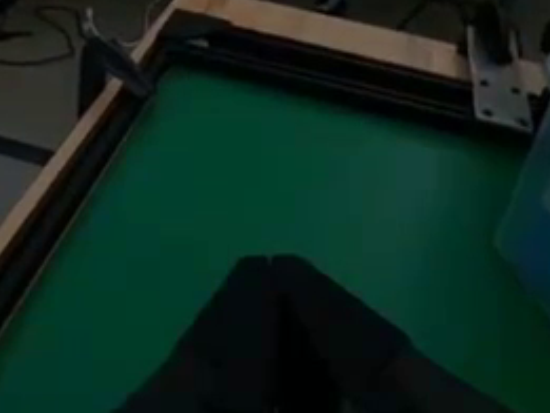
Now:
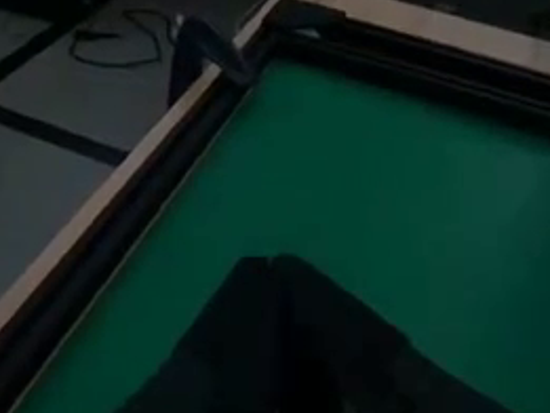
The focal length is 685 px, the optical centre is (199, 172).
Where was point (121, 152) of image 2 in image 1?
[42, 151]
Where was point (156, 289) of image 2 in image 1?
[79, 280]
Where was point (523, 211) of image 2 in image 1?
[381, 187]
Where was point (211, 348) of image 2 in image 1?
on the gripper
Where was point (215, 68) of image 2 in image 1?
[117, 81]
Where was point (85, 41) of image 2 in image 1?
out of view
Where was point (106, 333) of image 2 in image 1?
[39, 320]
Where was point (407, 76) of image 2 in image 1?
[286, 77]
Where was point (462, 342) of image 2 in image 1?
hidden
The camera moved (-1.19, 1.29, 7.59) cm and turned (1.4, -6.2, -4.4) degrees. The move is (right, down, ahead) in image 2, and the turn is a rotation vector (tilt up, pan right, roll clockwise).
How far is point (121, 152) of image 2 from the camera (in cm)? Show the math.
Match in image 1: (42, 151)
Lens distortion: small
Corrected for the turn = (42, 151) rotated by (-1.4, 6.2, 4.4) degrees = (120, 159)
Parallax in y = 159 − 152 = 7 px, too small to triangulate
Depth ≈ 181.5 cm
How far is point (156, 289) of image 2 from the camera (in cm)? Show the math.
Match in image 1: (79, 280)
Lens distortion: small
Corrected for the turn = (79, 280) rotated by (-1.4, 6.2, 4.4) degrees = (145, 289)
Parallax in x = 145 − 156 = -11 px
Pixels from centre = 145 − 199 = -54 px
Depth = (focal length × move right − pixels from centre × move ahead) ÷ parallax = (685 × (-1.19) − (-54) × 7.59) ÷ (-11) = (-815.15 − (-409.86)) ÷ (-11) = -405.29 ÷ (-11) = 36.8 cm
